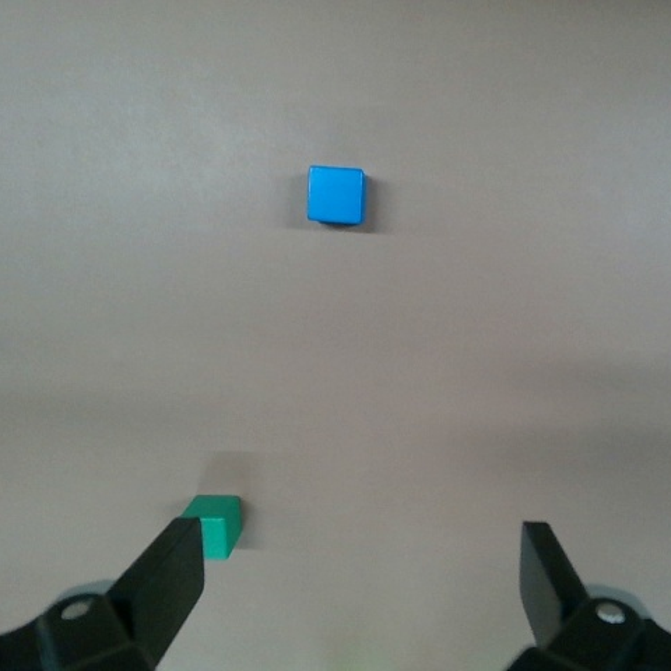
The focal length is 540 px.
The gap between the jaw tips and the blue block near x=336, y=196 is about 38.1 cm.
